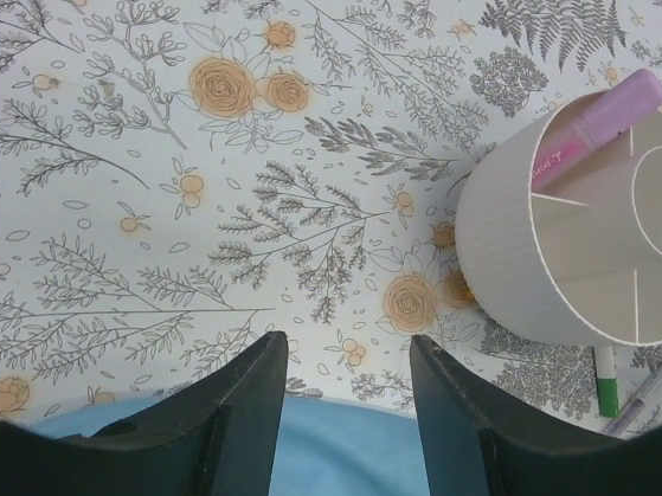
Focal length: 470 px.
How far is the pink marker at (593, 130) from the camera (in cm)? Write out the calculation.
Real size ≈ 2.2 cm
Opposite edges: (581, 113), (603, 144)
Size in pixels = √((603 − 581)² + (144 − 113)²) = 38 px
Distance = focal length × real size ÷ size in pixels = 470 × 2.2 ÷ 38 = 27.2 cm
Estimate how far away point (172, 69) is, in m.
0.276
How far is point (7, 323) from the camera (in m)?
0.235
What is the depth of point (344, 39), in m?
0.318
